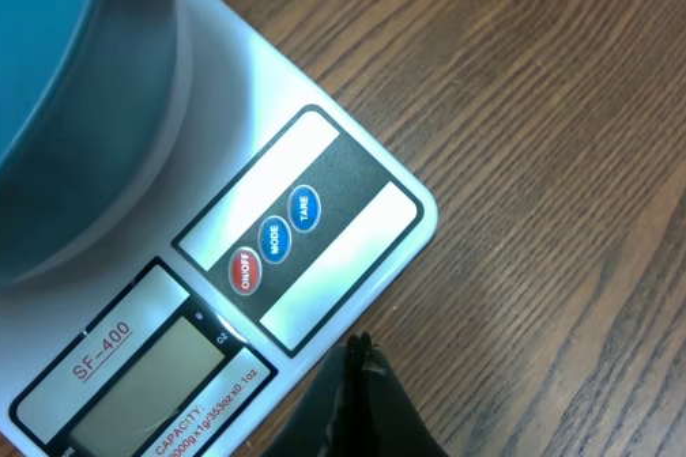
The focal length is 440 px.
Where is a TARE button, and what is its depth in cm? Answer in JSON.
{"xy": [274, 233], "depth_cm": 14.8}
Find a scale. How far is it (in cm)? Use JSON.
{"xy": [138, 352], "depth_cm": 14.3}
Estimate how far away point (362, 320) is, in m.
0.160
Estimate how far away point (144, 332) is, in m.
0.144
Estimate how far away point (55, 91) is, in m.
0.071
